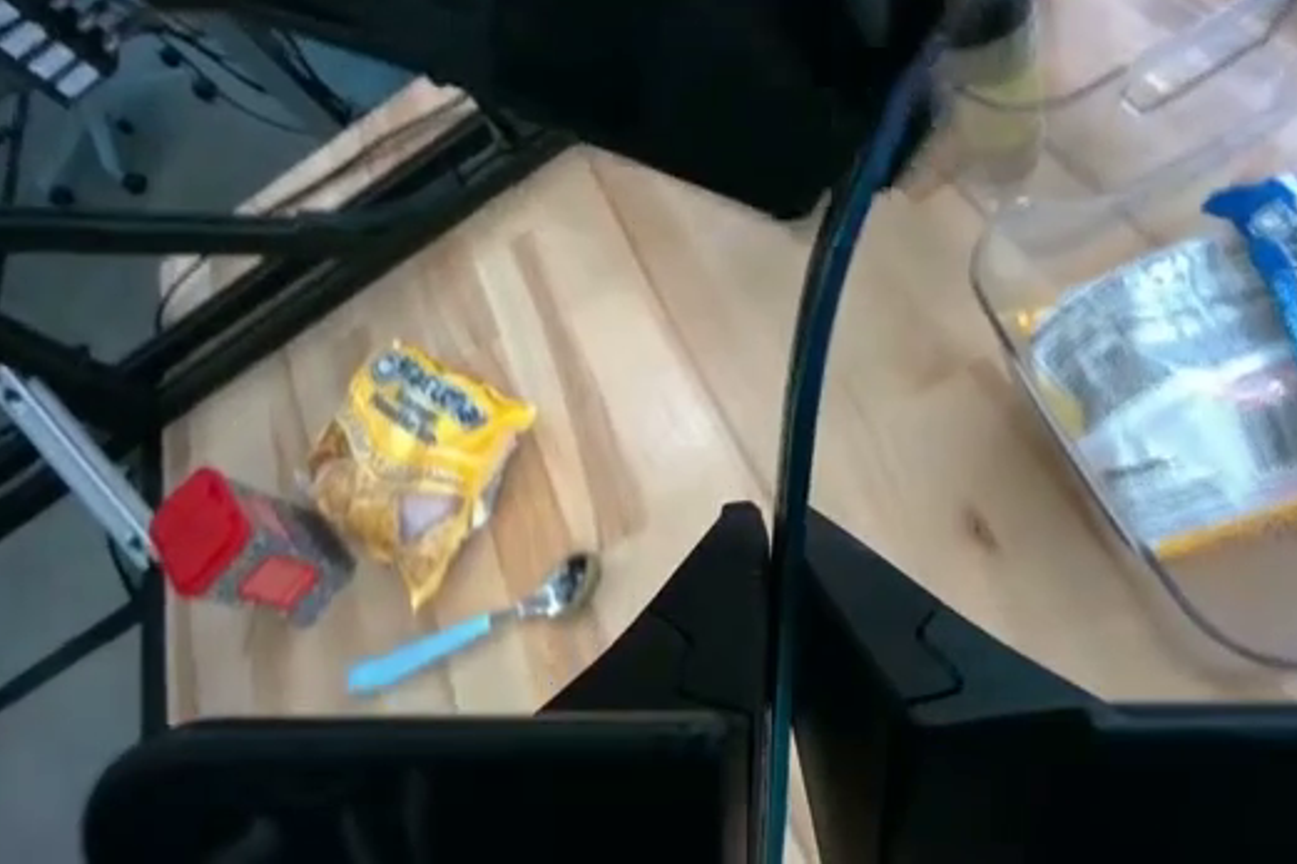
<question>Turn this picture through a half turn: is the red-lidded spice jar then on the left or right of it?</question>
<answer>right</answer>
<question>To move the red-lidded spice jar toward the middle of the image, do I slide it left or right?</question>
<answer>right</answer>
